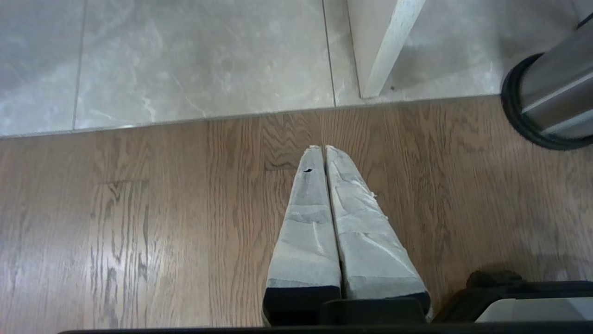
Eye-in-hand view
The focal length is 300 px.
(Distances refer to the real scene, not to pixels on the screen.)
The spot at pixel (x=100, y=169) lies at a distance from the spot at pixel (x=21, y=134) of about 21.6 centimeters.
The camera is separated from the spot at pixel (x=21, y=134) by 69.4 centimeters.
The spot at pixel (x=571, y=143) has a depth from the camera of 63.7 centimeters.
